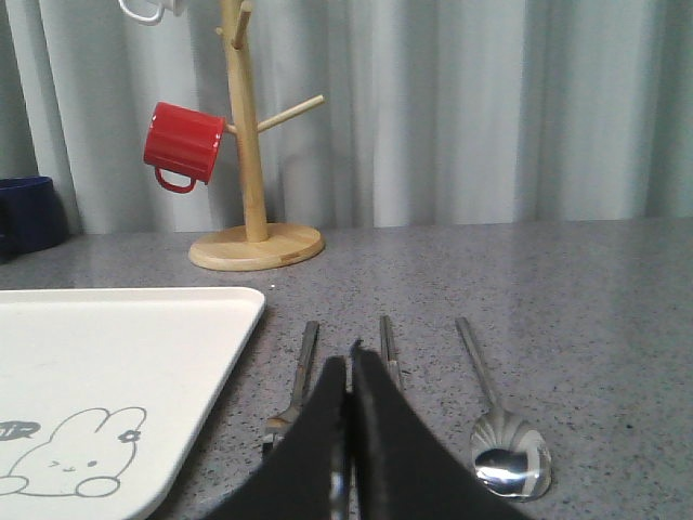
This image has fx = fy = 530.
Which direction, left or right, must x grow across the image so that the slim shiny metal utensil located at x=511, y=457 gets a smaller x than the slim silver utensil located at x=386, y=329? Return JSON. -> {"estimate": "left"}
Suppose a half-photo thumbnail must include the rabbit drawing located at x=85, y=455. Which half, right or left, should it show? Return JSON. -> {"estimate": "left"}
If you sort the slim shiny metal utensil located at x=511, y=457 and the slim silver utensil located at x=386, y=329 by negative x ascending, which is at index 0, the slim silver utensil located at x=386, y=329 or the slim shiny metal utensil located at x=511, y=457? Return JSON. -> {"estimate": "the slim shiny metal utensil"}
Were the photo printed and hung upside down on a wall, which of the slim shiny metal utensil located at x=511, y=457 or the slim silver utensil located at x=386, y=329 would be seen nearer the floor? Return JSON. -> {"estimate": "the slim silver utensil"}
